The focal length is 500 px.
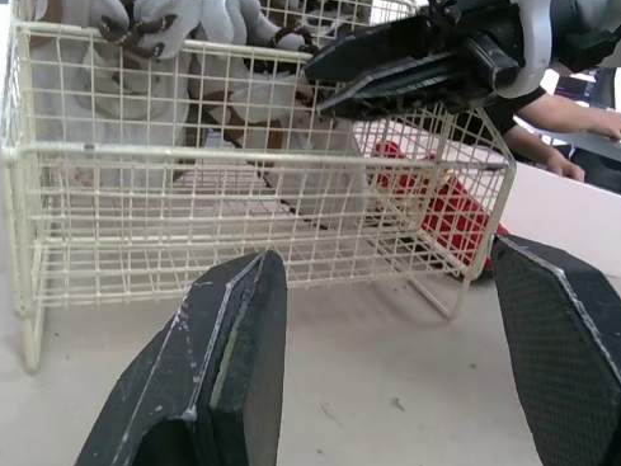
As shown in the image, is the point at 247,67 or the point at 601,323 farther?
the point at 247,67

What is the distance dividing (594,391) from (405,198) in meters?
0.306

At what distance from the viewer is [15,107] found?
21.1cm

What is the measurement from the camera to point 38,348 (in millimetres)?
236

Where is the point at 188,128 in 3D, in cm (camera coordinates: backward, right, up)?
(-29.0, -6.8, 5.9)

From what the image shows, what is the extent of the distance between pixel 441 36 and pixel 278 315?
0.208m

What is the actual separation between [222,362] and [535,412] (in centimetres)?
5.1

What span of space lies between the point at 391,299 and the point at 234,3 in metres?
0.200

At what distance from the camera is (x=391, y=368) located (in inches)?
10.59

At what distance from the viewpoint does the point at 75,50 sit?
23.6cm

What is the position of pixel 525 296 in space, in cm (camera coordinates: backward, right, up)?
(-8.3, 3.6, -1.0)

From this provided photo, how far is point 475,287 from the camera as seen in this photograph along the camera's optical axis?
1.178 feet

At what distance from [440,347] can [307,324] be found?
3.06 inches

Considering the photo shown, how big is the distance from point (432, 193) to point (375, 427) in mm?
172

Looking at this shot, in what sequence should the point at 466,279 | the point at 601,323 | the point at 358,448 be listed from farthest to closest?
the point at 466,279
the point at 358,448
the point at 601,323

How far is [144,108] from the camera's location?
26.6 cm

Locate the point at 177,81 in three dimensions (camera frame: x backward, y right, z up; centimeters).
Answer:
(-26.1, -6.7, 7.7)

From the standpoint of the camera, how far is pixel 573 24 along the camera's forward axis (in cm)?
24.9

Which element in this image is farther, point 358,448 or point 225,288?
point 358,448

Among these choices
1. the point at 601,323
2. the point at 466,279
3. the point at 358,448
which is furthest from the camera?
the point at 466,279

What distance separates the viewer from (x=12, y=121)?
20.4 centimetres

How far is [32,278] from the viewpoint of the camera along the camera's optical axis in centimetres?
22.3

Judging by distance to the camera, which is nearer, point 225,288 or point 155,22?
point 225,288
